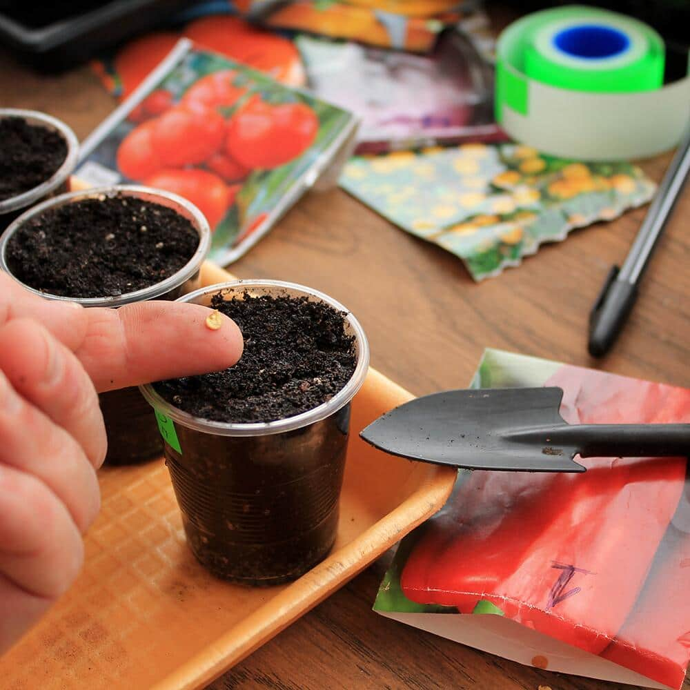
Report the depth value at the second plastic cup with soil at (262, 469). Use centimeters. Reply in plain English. 34.7 cm.
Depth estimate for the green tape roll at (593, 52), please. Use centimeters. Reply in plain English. Depth: 51.8 cm.
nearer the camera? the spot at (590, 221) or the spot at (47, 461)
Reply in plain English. That would be the spot at (47, 461).
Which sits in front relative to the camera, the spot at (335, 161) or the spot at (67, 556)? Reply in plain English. The spot at (67, 556) is closest.
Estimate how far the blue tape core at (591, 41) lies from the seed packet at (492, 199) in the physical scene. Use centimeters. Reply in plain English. Approximately 8.8 cm.
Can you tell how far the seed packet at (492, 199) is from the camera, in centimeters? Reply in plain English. Its depth is about 48.4 cm.
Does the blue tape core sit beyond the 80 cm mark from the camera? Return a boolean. false
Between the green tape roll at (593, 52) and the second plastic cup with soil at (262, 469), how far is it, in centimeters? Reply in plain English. It's about 26.2 cm.
